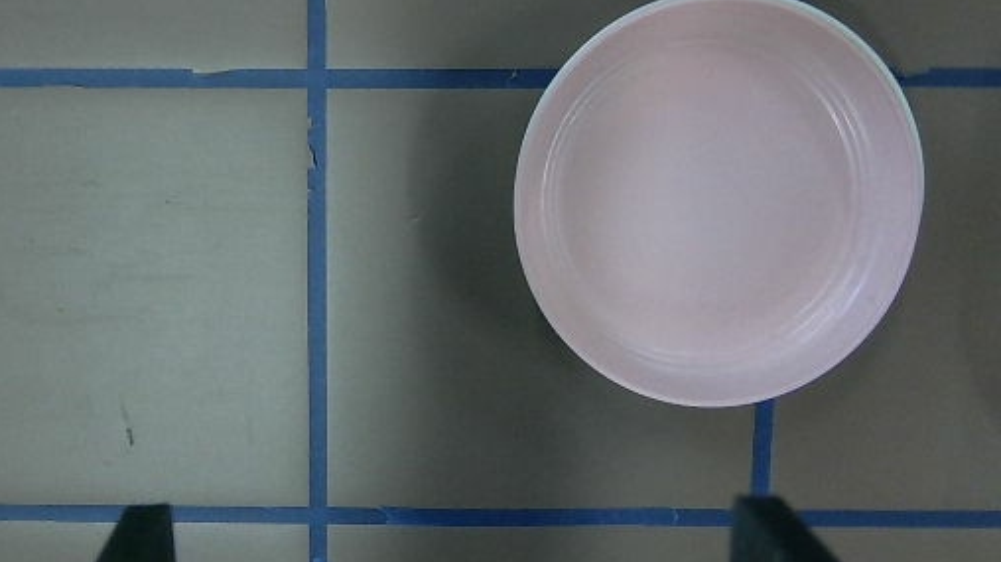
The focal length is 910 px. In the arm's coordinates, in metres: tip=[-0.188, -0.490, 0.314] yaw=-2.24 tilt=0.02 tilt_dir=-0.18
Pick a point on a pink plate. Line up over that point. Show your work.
Pink plate: at (718, 178)
Going straight down, the gripper lands at: (410, 243)
Offset right in the image ≈ 0.160 m
Offset up in the image ≈ 0.032 m
Image right, in the arm's axes = (cos(yaw), sin(yaw)) = (cos(-2.24), sin(-2.24)) = (-0.620, -0.784)
Image up, in the arm's axes = (-sin(yaw), cos(yaw)) = (0.784, -0.620)
Move = offset right × image right + offset up × image up = 0.160 × (-0.620, -0.784) + 0.032 × (0.784, -0.620) = (-0.074, -0.145) m
Goal = tip + move = (-0.188, -0.490) + (-0.074, -0.145) = (-0.262, -0.635) m
Distance to move = √((-0.074)² + (-0.145)²) = 0.163 m
Already lined up (within 0.02 m)? 0.163 ≥ 0.02, so no
